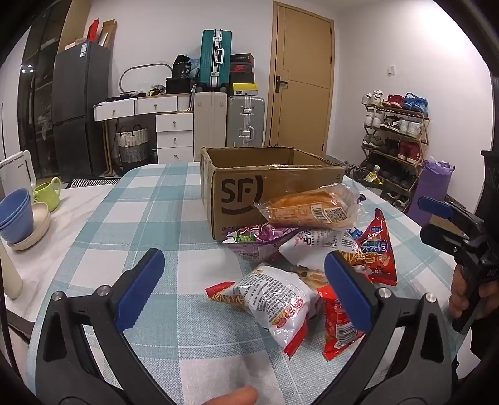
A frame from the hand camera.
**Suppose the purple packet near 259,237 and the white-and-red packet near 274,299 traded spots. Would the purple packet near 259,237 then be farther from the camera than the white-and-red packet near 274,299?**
no

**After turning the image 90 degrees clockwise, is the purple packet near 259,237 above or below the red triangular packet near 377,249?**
above

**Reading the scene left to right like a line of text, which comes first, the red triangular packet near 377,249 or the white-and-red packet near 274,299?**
the white-and-red packet

